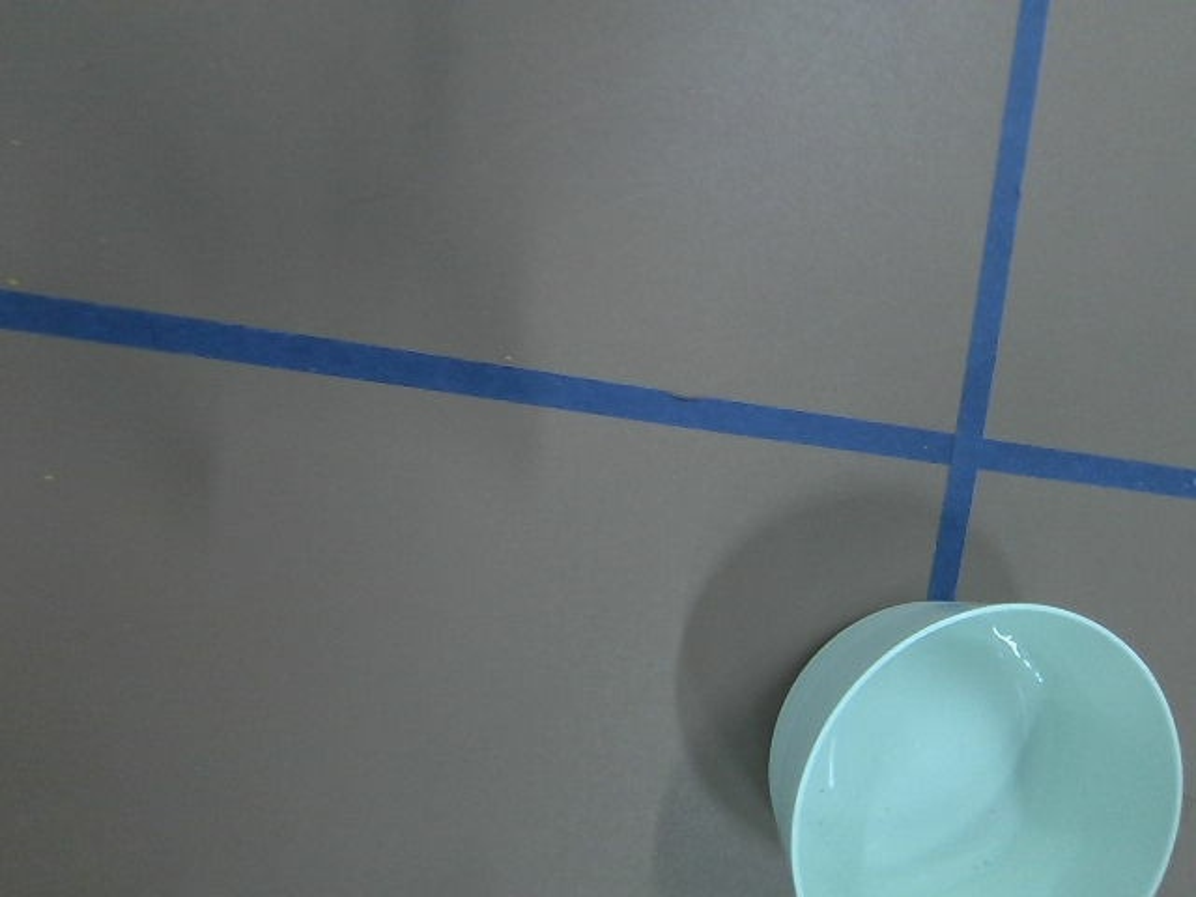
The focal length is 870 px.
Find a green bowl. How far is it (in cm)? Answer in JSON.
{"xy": [968, 748], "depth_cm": 27.5}
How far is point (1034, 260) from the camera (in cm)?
27.0
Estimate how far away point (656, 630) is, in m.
0.259
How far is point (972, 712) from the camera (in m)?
0.273
